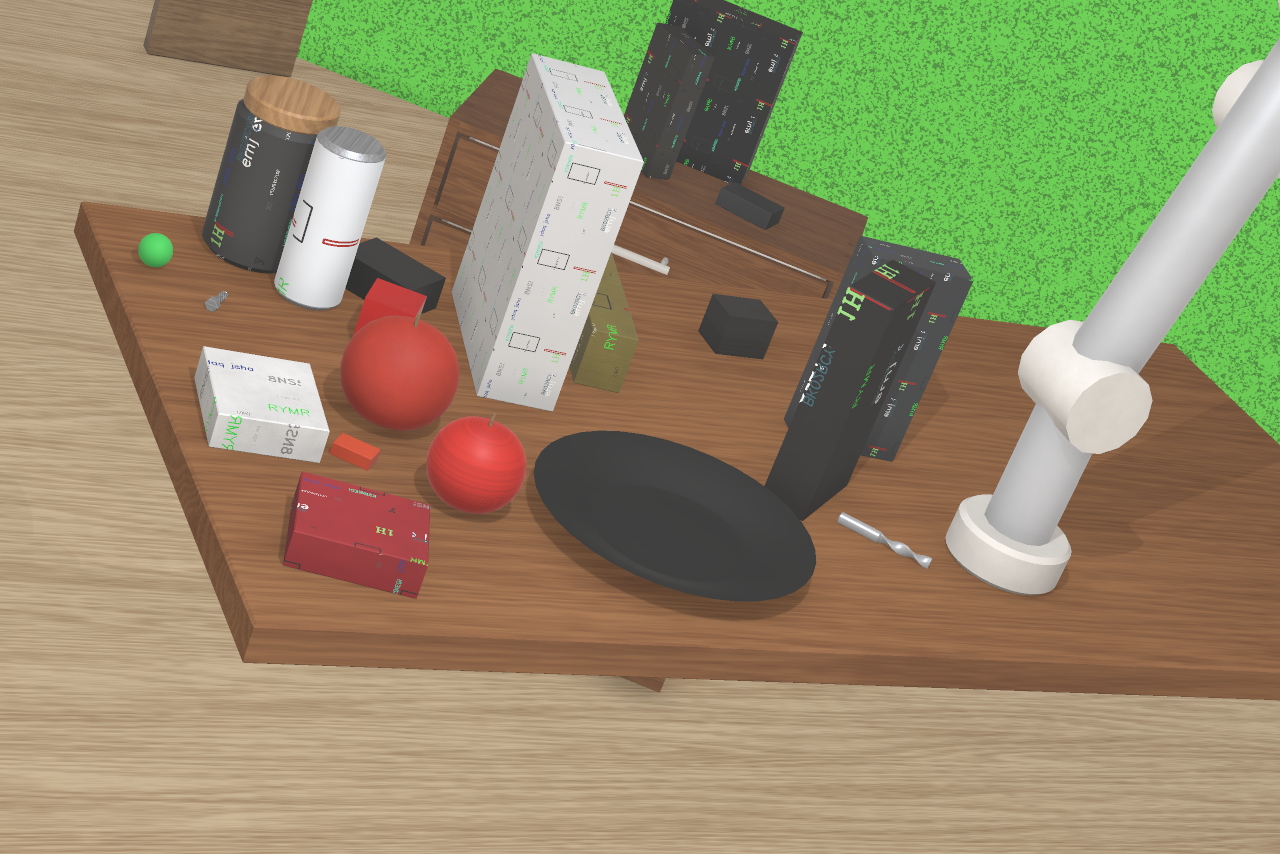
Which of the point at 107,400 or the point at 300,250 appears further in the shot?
the point at 107,400

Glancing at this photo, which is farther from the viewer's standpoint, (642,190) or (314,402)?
(642,190)

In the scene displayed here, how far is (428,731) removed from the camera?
292.7 cm

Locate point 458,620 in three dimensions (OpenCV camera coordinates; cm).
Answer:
(-11.5, 12.2, 149.1)

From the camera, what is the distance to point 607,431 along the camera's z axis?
1738 mm

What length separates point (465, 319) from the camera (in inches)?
72.49

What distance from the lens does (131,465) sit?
127.07 inches

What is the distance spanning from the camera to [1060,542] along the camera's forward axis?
1798 mm

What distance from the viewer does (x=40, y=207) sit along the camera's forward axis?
3.803 metres

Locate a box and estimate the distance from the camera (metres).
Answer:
[848,386], 1.716 metres

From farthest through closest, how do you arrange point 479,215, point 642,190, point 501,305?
point 642,190 > point 479,215 > point 501,305

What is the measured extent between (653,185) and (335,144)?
1335 mm

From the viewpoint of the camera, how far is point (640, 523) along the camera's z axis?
1.670 meters

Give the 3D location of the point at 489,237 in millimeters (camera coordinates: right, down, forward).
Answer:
(-116, -146, 1820)

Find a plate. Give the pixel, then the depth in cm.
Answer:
(675, 516), 169.6 cm

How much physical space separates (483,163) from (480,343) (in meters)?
1.267

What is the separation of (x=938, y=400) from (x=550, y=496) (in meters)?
0.527

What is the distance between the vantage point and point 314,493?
1512 millimetres

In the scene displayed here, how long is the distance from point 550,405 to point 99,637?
1269 mm
